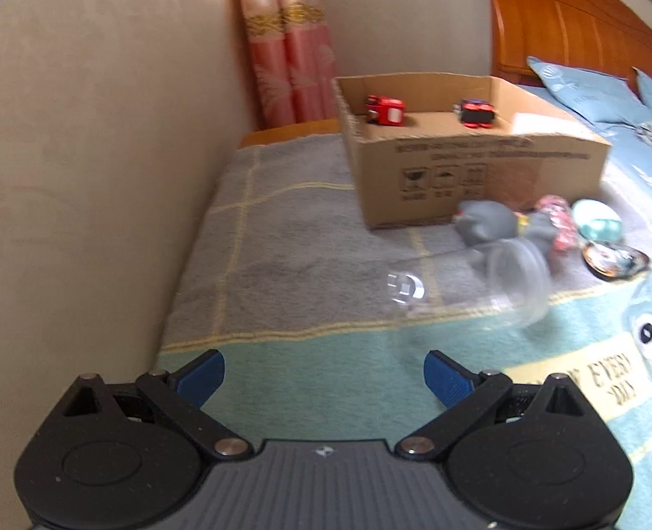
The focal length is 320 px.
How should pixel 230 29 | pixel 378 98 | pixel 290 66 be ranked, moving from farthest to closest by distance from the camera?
1. pixel 290 66
2. pixel 230 29
3. pixel 378 98

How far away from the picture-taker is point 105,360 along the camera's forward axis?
147 mm

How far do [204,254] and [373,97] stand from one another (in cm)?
29.2

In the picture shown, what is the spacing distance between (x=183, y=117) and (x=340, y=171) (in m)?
0.18

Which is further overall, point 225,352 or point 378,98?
point 378,98

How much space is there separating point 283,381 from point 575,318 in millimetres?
199

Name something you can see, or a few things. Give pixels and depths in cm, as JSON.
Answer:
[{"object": "beige wall", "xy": [94, 184], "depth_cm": 15.7}, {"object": "cardboard box", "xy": [464, 171], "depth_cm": 21.4}, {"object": "dark toy car", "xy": [474, 113], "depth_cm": 34.2}, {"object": "red toy", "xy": [385, 111], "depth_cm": 35.5}]

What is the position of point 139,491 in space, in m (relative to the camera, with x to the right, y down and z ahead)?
(-0.035, 0.042, 0.040)

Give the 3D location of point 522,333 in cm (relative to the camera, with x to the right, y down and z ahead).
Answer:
(12.4, 4.1, 16.9)

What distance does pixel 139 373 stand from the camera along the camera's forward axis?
177 millimetres

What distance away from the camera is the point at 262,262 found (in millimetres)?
237

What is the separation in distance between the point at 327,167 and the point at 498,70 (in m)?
1.20

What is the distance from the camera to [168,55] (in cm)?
25.1

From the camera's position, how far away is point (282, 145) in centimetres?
38.6

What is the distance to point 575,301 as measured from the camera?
17.5 cm

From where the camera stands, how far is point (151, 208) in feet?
0.74

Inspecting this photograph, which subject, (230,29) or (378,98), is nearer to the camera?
(378,98)

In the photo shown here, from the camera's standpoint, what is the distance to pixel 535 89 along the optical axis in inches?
36.56
